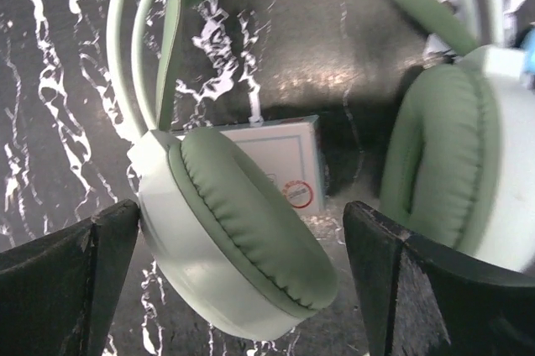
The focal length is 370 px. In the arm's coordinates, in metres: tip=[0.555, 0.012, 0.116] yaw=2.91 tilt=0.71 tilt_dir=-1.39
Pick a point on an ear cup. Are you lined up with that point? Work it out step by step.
Ear cup: at (246, 215)
Spot straight below the gripper: (239, 207)
Error right in the picture ≈ 0.010 m
Error up in the picture ≈ 0.004 m
Picture right, in the arm's axes = (cos(yaw), sin(yaw)) = (cos(2.91), sin(2.91)) = (-0.973, 0.230)
Picture up, in the arm's axes = (-sin(yaw), cos(yaw)) = (-0.230, -0.973)
Move = error right · picture right + error up · picture up = 0.010 · (-0.973, 0.230) + 0.004 · (-0.230, -0.973) = (-0.011, -0.002) m
New position = tip + move = (0.555, 0.012) + (-0.011, -0.002) = (0.544, 0.010) m
Length of the move = √((-0.011)² + (-0.002)²) = 0.011 m
Lined up (within 0.02 m)? 0.011 < 0.02, so yes
